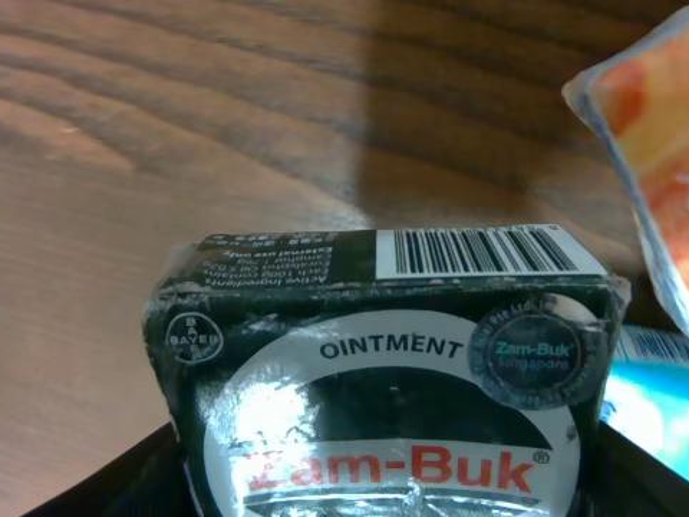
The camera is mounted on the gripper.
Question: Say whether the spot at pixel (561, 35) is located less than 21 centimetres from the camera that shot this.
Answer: yes

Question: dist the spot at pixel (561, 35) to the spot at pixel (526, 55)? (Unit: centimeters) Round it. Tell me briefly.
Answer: Around 1 centimetre, point to point.

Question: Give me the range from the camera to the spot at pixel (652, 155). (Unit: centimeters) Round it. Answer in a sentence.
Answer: That's 9 centimetres.

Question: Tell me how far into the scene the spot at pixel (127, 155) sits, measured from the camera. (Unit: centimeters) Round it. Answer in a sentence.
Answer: It's 16 centimetres away.

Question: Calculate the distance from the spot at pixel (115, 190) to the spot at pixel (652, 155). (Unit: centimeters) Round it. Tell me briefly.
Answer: 16 centimetres or so.

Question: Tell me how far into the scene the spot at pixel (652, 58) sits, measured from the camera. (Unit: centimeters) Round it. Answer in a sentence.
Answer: It's roughly 8 centimetres from the lens.

